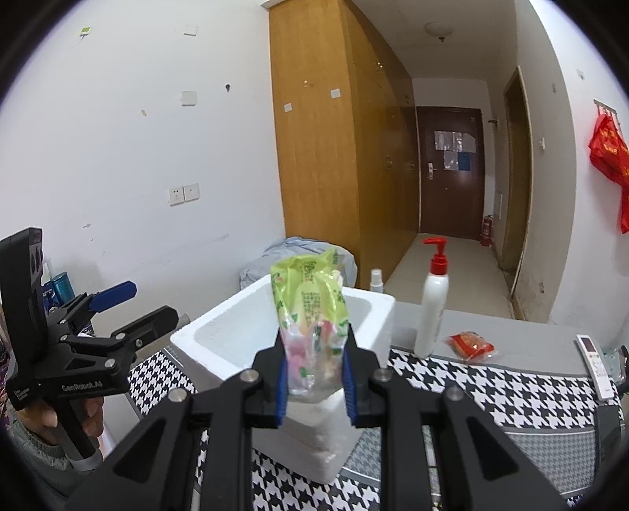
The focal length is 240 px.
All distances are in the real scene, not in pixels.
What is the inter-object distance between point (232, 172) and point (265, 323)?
1.234m

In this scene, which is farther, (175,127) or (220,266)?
(220,266)

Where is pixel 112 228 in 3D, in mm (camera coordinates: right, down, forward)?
(-884, -170, 768)

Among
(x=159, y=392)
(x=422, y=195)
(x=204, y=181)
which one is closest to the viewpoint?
(x=159, y=392)

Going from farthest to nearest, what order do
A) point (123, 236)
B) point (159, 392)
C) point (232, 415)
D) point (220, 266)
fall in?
1. point (220, 266)
2. point (123, 236)
3. point (159, 392)
4. point (232, 415)

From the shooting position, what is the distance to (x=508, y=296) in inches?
65.46

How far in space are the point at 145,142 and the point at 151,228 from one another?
422 millimetres

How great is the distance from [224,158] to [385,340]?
134.0 cm

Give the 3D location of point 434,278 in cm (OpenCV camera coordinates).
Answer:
(17.6, 1.6, 32.4)

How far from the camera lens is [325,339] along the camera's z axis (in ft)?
0.335

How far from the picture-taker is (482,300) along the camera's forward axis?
1.719 metres

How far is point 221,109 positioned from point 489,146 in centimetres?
349.3

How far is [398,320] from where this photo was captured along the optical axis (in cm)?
47.2

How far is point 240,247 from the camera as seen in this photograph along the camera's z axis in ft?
4.756

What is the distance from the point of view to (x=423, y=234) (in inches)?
135.99

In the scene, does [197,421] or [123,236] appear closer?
[197,421]

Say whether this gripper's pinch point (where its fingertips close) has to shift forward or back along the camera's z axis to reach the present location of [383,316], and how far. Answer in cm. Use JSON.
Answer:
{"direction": "forward", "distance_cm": 9.5}

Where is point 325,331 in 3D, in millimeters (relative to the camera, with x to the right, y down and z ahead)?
(5, 28, 105)

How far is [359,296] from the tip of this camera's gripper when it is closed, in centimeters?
14.5

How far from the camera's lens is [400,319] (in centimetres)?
47.4

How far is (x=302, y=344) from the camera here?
99 millimetres

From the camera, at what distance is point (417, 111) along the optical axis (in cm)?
287.9

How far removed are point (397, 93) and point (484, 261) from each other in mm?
2198

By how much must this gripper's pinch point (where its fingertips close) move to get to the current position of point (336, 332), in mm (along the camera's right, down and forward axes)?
(9, -7, -24)

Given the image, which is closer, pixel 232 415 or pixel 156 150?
pixel 232 415

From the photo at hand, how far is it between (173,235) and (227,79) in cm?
99.3

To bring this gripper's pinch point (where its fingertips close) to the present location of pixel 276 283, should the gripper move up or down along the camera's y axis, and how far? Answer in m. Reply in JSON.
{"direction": "up", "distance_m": 0.029}
